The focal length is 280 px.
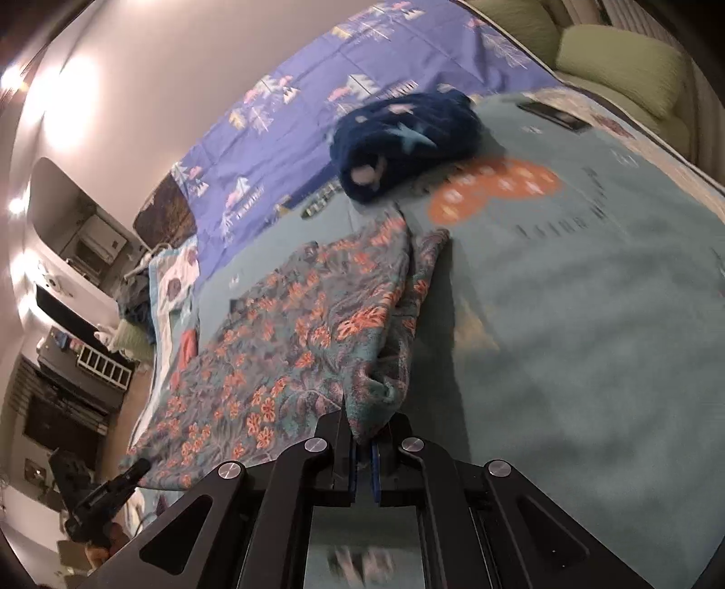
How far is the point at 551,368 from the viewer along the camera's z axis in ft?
0.458

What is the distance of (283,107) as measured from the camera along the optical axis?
2.668 ft

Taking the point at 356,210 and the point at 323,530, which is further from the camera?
the point at 356,210

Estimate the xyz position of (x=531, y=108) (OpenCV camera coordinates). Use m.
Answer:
(0.323, -0.411, 0.352)

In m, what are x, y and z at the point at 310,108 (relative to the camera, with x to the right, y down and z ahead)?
(-0.188, -0.731, 0.755)

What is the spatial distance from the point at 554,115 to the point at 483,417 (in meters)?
0.543

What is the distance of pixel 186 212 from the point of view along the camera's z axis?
43.55 inches

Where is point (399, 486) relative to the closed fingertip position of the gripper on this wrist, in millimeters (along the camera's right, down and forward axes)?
(8, 8, -64)

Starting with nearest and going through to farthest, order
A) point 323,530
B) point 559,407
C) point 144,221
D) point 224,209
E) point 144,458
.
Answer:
point 559,407 < point 323,530 < point 144,458 < point 224,209 < point 144,221

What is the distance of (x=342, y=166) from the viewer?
0.318 meters

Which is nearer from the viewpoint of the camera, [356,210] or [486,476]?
[486,476]

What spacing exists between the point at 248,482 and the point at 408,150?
1.092 ft

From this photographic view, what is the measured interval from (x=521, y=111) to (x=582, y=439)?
1.792 feet

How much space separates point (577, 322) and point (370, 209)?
0.282 metres

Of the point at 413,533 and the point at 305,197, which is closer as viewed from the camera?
the point at 413,533

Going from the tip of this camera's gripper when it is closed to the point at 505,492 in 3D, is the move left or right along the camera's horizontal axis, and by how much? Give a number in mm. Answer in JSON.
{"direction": "right", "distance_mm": 35}

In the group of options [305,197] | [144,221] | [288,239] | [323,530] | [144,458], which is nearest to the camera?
[323,530]

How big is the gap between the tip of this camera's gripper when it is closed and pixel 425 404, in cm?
6.2

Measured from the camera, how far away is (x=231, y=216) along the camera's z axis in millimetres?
926

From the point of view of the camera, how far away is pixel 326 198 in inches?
17.82

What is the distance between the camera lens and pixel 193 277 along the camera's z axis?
101.3 centimetres

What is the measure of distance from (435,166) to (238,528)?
0.375 metres

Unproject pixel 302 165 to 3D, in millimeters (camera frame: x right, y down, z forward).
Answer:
(-186, -457, 728)

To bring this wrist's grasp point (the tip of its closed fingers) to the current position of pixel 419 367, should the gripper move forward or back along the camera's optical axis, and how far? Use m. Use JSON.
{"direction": "forward", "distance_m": 0.062}

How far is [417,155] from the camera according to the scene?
0.932ft

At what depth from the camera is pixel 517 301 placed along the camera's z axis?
0.173 metres
